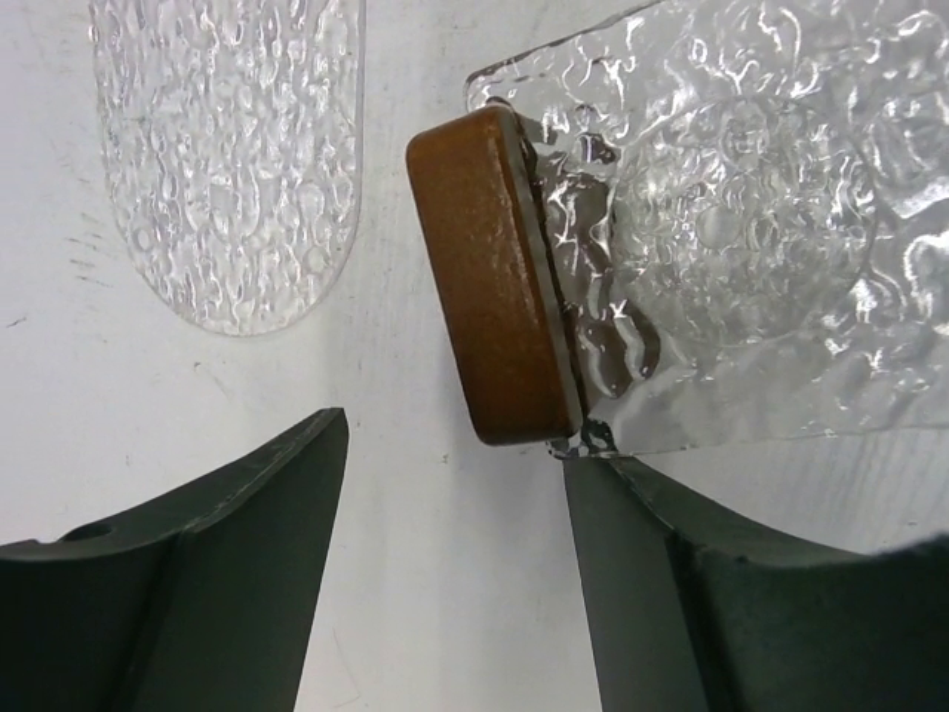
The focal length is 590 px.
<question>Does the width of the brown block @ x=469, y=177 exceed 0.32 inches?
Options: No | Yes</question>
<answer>Yes</answer>
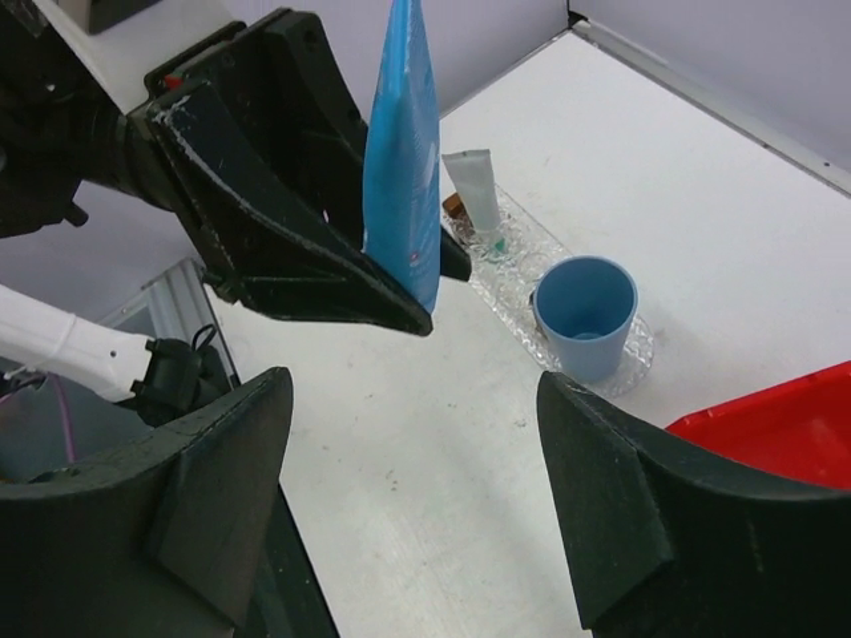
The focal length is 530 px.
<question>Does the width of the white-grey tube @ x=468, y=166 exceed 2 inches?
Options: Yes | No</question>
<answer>No</answer>
